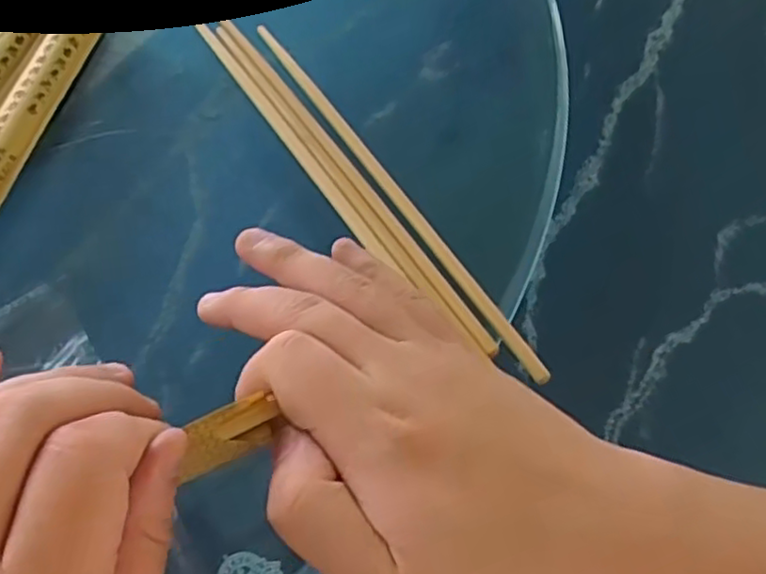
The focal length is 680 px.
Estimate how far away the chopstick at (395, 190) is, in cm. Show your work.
Opposite edges: (263, 25), (546, 382)
True span ≈ 23.3 cm
Span in the image = √((546 − 263)² + (382 − 25)²) = 456 px
Distance = focal length × true span ÷ span in the image = 680 × 23.3 ÷ 456 = 34.7 cm
